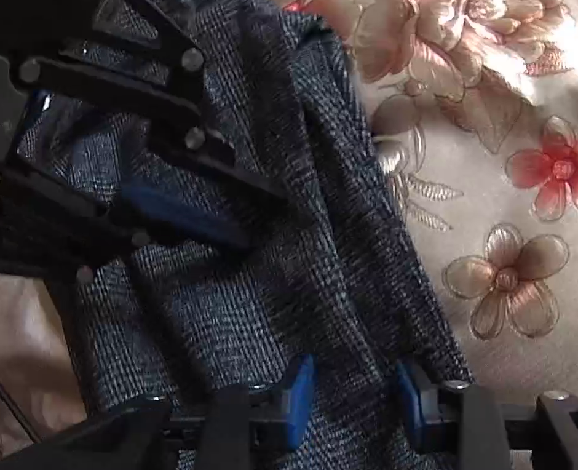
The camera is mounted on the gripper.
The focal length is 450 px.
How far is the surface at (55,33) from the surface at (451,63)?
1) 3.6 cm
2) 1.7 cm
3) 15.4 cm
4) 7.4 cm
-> 3
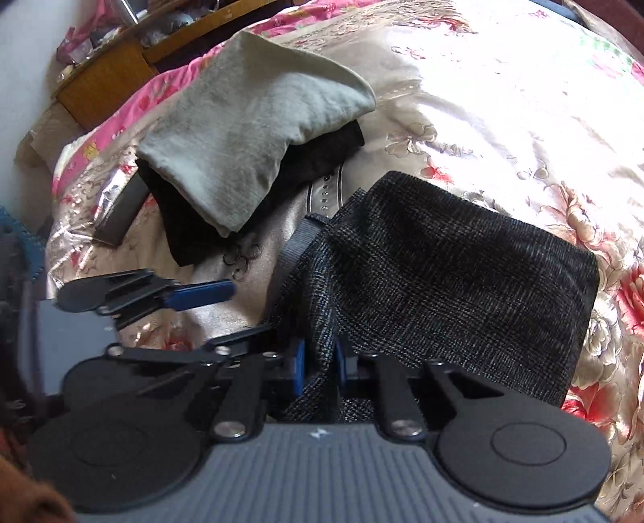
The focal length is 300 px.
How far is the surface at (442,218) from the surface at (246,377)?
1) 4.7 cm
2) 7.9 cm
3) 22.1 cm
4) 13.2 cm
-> 4
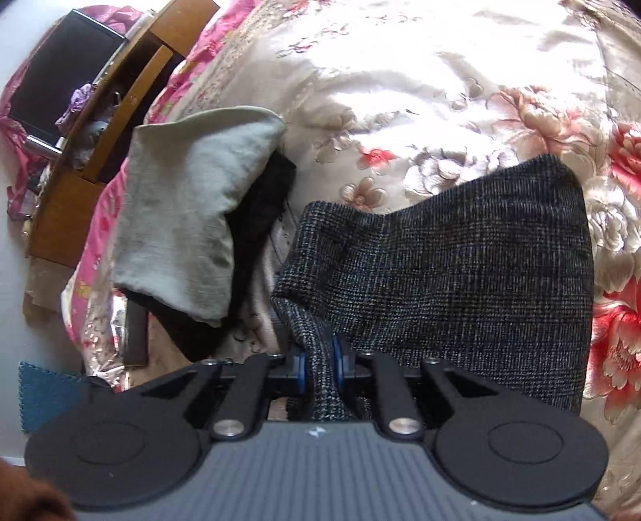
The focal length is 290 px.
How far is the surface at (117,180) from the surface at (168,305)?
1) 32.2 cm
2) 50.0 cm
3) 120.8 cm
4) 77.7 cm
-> 2
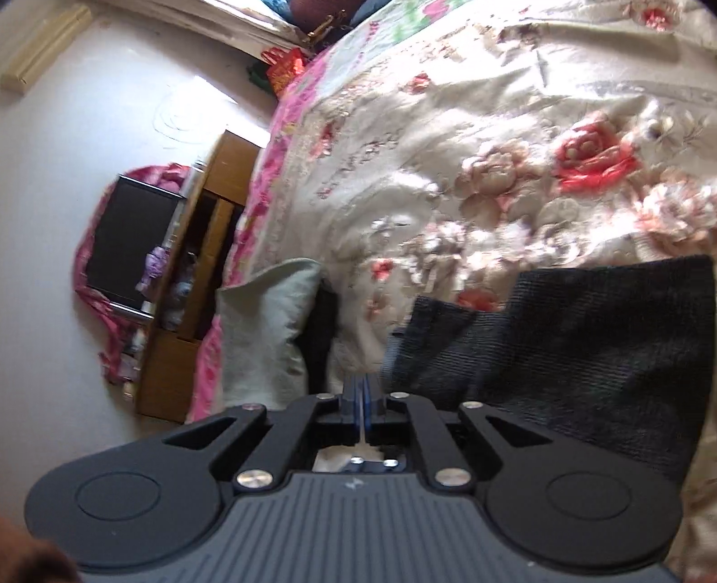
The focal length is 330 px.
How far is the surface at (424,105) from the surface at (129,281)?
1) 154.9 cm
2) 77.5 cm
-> 1
